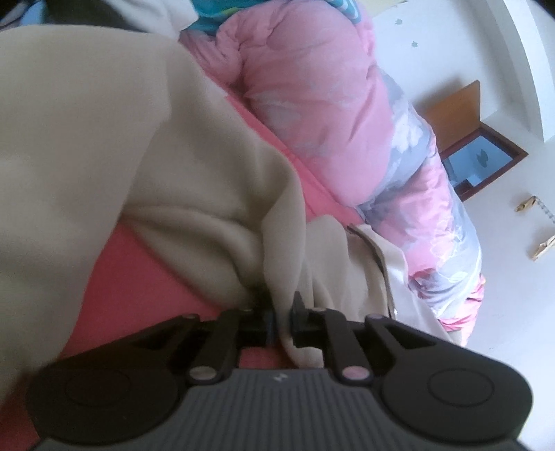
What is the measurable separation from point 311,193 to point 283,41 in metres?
0.23

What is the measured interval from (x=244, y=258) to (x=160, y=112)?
0.254 ft

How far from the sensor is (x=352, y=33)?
296 millimetres

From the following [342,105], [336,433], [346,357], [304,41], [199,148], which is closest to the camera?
[336,433]

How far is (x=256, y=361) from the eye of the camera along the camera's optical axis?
4.59 inches

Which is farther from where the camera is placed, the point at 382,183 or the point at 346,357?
the point at 382,183

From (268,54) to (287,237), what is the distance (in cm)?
31.0

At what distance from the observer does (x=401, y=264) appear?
1.591 feet

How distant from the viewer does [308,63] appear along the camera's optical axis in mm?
296

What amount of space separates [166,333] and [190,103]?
0.09 metres

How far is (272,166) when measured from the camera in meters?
0.14

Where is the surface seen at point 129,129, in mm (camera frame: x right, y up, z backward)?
(-46, 33, -64)

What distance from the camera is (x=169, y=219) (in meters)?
0.11

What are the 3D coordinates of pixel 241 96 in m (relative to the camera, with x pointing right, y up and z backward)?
(-0.058, 0.215, -0.351)

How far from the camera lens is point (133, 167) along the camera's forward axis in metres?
0.07

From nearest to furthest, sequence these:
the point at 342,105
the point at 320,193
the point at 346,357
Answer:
the point at 346,357 → the point at 342,105 → the point at 320,193

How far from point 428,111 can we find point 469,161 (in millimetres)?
856

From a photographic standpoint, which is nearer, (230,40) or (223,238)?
(223,238)

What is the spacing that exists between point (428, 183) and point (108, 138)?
1.866 feet

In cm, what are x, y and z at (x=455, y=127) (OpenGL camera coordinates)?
(187.7, 116.2, -209.4)

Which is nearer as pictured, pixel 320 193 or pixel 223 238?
pixel 223 238

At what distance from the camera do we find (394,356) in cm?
6.5

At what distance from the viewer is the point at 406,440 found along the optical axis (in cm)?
3.5
